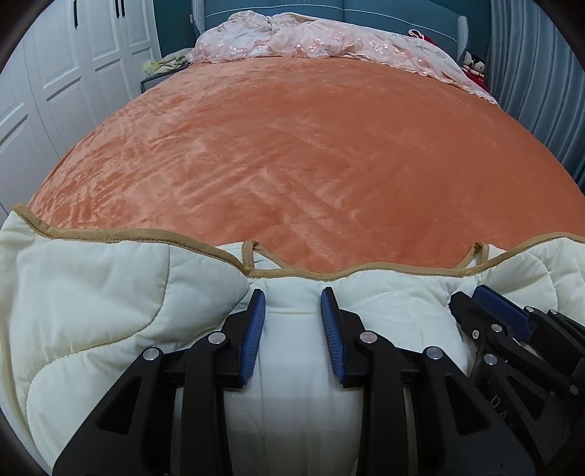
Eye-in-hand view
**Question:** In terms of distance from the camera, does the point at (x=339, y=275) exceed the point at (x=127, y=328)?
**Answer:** Yes

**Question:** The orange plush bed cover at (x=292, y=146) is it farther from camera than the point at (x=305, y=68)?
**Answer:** No

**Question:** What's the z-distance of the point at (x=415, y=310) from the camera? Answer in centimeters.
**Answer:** As far as I can tell, the point at (x=415, y=310) is 10.6 centimetres from the camera.

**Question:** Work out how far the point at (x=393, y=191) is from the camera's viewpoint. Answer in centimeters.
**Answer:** From the viewpoint of this photo, the point at (x=393, y=191) is 17.9 centimetres away.

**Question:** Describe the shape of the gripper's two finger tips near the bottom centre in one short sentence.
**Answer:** They are narrow and taper upward to thin, wedge-like tips.

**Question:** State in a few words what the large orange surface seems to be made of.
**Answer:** soft, plush fabric

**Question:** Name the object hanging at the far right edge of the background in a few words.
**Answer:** a grey-blue curtain

